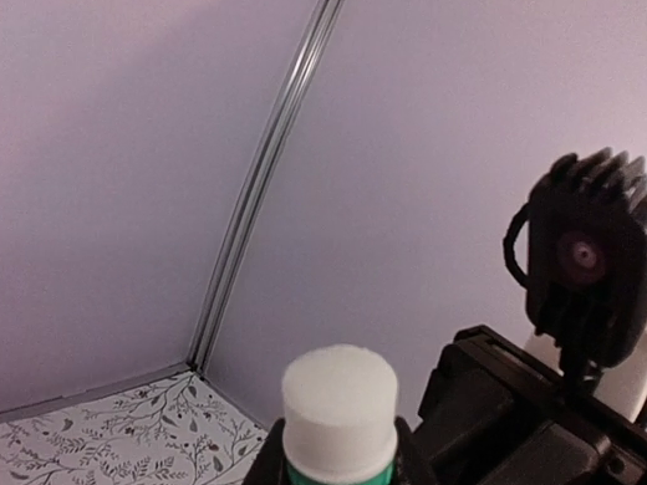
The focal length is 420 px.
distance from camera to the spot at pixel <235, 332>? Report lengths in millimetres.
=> 761 millimeters or so.
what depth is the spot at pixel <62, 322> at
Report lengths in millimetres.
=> 500 millimeters or so.
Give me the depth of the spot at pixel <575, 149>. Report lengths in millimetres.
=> Looks like 497 millimeters.
